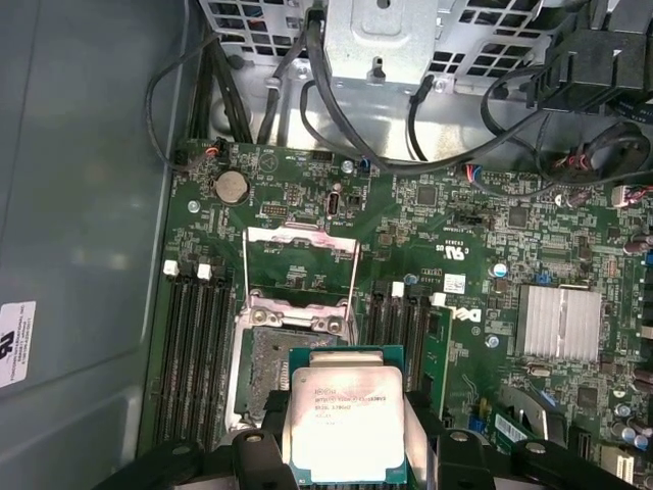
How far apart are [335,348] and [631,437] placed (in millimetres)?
206

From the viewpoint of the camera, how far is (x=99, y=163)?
18.3 cm

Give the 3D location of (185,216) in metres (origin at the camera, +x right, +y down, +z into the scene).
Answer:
(-0.088, -0.021, 0.258)

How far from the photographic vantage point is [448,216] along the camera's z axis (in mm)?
255

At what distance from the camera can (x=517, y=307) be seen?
0.818ft

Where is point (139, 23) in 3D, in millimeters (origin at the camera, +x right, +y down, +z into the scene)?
(-94, -114, 203)

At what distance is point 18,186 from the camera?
5.24 inches

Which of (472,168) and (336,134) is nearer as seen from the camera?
(472,168)

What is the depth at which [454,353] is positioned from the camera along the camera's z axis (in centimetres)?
24.9

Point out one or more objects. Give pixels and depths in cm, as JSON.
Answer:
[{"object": "green motherboard", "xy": [459, 204], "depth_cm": 25.5}, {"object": "cpu cover", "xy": [301, 235], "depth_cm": 25.5}]

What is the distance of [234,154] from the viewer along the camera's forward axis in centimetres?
26.0

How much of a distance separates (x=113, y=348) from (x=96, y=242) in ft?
0.21

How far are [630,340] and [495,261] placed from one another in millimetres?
95

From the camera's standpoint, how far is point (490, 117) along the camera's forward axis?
9.54 inches

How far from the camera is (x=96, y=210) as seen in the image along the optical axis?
0.605ft

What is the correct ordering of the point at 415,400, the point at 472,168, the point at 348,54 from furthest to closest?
the point at 472,168 → the point at 348,54 → the point at 415,400

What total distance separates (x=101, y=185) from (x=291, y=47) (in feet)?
0.47

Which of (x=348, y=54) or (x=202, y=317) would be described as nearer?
(x=348, y=54)
